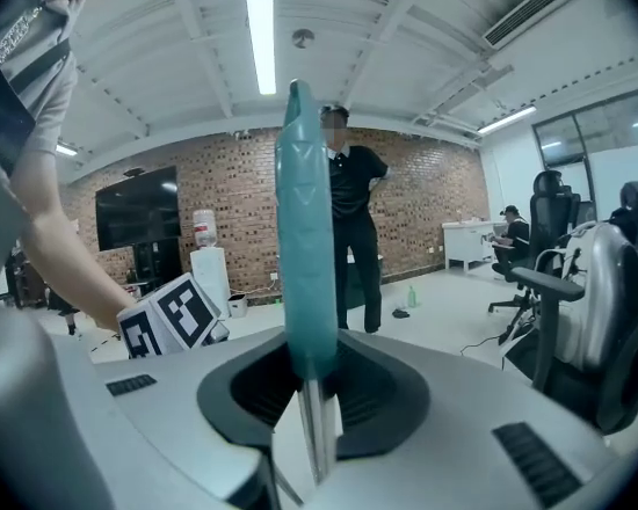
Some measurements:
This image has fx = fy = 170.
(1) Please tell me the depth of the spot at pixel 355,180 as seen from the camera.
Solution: 1.0 m
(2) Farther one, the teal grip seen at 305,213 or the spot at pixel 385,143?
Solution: the spot at pixel 385,143
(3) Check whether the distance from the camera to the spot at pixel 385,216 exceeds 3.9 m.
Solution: no
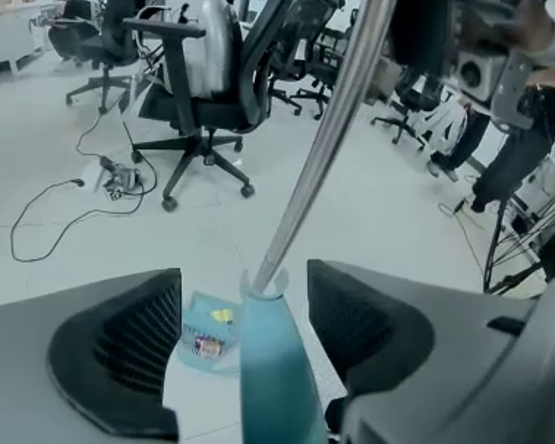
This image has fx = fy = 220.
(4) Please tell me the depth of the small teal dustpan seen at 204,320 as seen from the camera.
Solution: 0.7 m
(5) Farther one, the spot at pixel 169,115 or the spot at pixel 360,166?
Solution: the spot at pixel 360,166
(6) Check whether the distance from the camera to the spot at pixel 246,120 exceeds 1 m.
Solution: no
